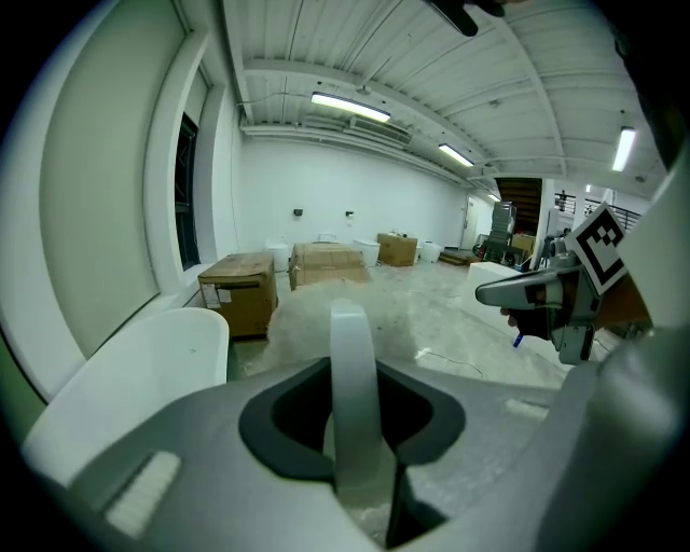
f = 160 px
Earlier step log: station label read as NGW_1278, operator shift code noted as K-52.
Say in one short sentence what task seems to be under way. Grippers seem to be in use around a white tub, with one holding a pale, fluffy object.
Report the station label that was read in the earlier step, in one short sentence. The station label was NGW_1278.
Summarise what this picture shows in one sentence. A fisheye view from a gripper shows a large white-walled room with cardboard boxes, white bathroom fixtures along the far wall, and another gripper with a black-and-white marker on the right.
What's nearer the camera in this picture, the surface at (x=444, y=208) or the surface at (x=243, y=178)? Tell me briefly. The nearer one is the surface at (x=243, y=178).
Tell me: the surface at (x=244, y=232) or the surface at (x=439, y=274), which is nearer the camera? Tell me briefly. Looks like the surface at (x=244, y=232).
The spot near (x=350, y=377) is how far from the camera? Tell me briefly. The depth is 0.08m.
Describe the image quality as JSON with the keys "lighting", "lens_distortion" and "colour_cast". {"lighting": "indoor, lit by ceiling strip lights", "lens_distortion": "strong fisheye with dark corners", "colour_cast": "slightly green"}
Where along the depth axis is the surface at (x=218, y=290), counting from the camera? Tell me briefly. It's roughly 0.85m from the lens.
